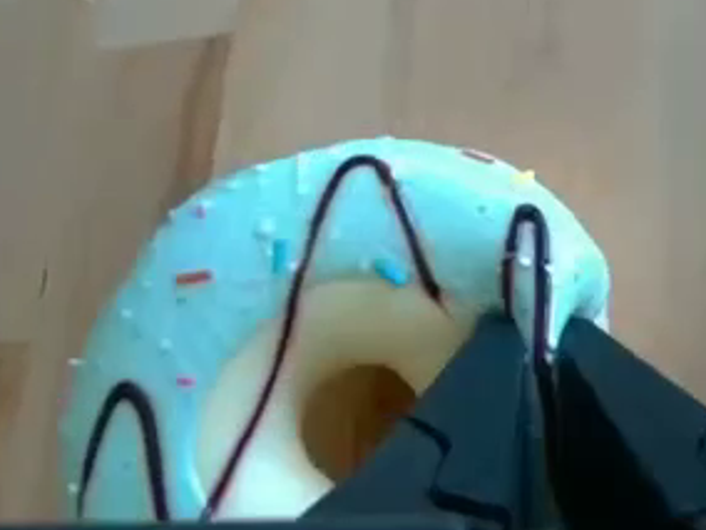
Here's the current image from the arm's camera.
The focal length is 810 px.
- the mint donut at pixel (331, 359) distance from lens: 4.8 inches
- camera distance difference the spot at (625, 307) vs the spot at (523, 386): 1.7 inches
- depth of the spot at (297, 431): 4.9 inches
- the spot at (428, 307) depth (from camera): 4.5 inches
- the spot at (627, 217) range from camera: 5.2 inches
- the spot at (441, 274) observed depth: 4.4 inches
